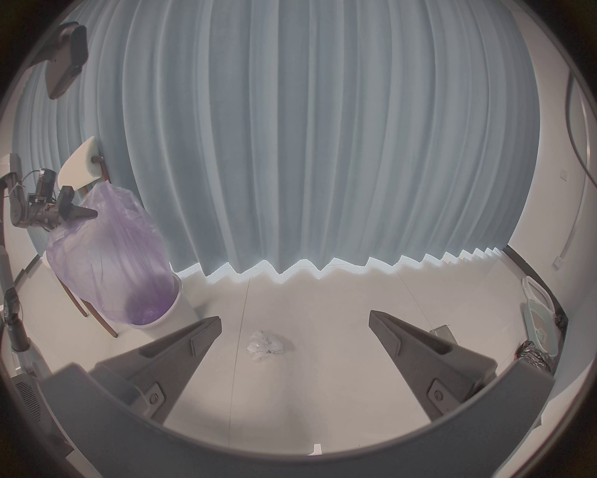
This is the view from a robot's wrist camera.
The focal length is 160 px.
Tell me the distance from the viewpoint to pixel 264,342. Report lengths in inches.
18.7
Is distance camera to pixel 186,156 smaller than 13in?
No
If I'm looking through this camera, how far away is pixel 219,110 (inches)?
15.1
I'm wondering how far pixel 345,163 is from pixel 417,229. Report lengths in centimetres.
49.6
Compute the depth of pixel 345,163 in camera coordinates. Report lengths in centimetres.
51.9
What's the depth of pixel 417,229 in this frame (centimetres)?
67.6
